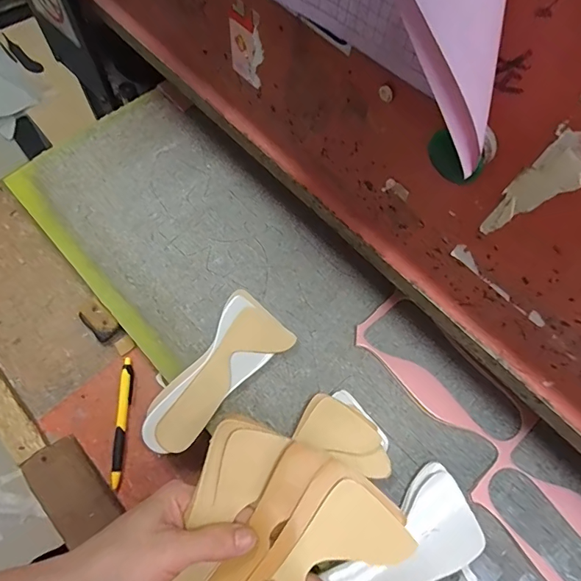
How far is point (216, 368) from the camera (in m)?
0.457
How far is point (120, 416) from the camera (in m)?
0.463
